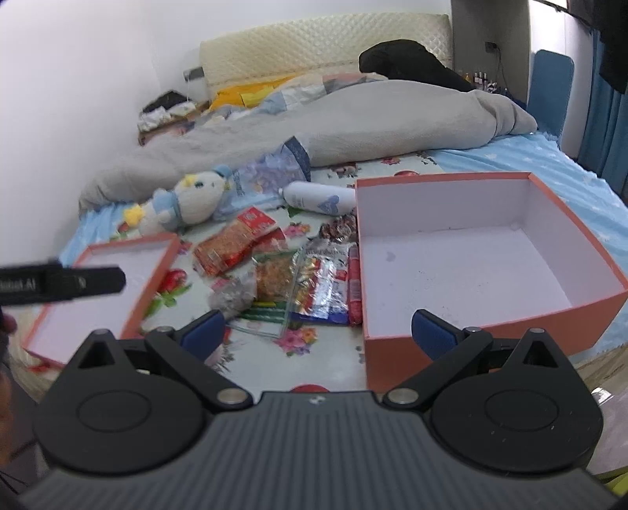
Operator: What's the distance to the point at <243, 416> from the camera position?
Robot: 4.9 cm
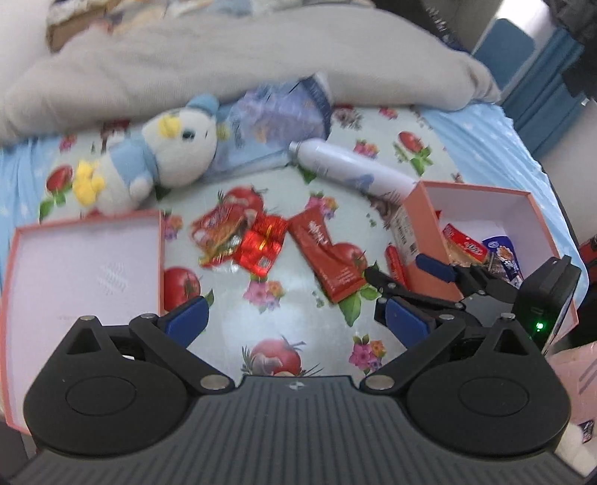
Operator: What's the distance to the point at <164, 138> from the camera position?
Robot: 36.1 cm
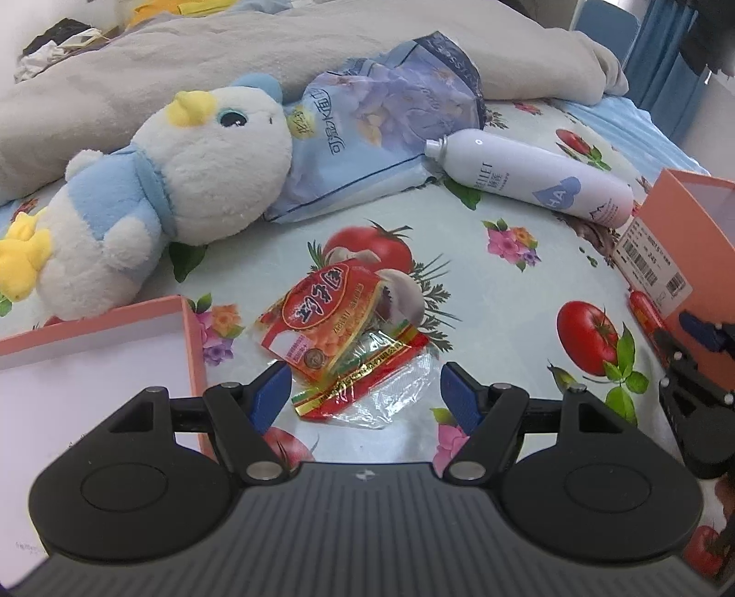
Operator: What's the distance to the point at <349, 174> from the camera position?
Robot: 27.8 cm
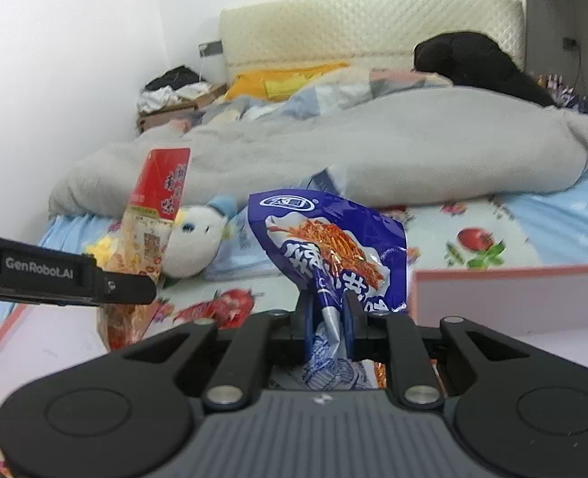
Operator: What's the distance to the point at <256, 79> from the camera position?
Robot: 165.4 cm
